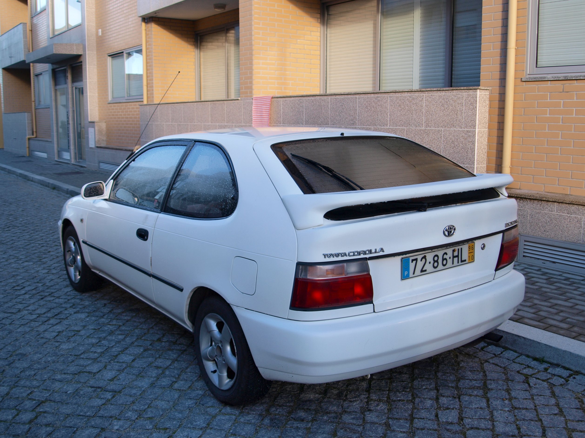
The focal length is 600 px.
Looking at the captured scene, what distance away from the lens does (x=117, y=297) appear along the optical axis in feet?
18.3

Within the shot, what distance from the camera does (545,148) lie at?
6.38 meters

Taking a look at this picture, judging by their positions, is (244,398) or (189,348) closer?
(244,398)

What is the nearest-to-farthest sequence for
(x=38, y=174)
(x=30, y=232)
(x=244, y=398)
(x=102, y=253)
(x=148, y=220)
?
1. (x=244, y=398)
2. (x=148, y=220)
3. (x=102, y=253)
4. (x=30, y=232)
5. (x=38, y=174)

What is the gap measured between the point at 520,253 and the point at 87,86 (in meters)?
15.6

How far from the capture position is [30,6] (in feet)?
82.2

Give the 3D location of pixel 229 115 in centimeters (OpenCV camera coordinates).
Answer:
(-114, -189, 1085)

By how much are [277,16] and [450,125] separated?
4628mm

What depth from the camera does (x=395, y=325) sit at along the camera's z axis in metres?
2.99

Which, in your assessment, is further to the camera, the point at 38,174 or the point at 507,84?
the point at 38,174

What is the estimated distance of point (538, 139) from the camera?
643 cm

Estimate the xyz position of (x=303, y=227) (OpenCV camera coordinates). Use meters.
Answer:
(0.05, 0.04, 2.90)

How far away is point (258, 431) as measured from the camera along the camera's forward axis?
3191 millimetres

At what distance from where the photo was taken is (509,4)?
6414mm

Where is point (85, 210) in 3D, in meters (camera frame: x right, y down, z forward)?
(-1.82, -0.08, 5.24)

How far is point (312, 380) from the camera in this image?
2.96 meters

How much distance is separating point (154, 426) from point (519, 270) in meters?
4.20

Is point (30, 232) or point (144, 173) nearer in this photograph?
point (144, 173)

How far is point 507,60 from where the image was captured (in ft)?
21.4

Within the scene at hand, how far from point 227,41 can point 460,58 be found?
678 cm

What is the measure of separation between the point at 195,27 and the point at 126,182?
1099 cm

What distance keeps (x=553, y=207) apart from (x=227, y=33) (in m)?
9.50

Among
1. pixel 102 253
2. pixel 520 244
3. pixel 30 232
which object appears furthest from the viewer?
pixel 30 232
